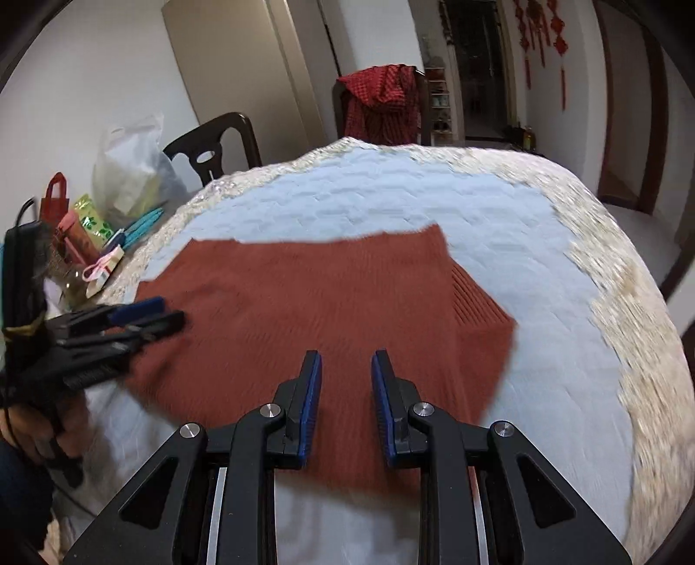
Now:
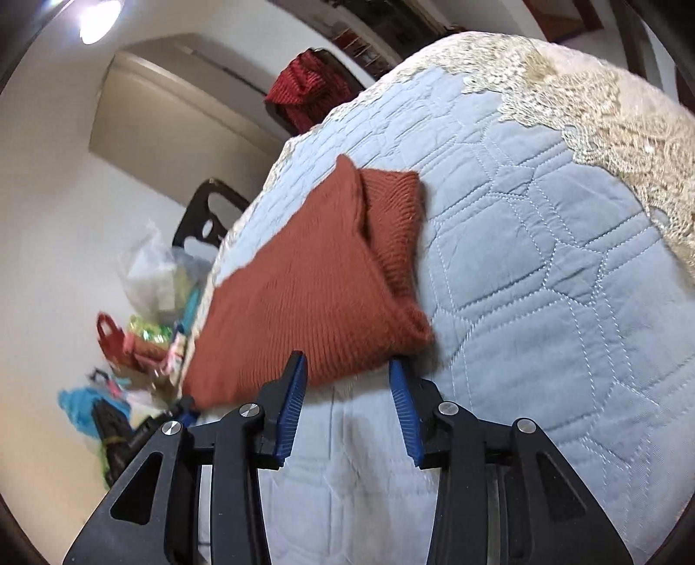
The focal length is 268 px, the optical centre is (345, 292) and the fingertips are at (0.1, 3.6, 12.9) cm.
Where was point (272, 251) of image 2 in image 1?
[296, 259]
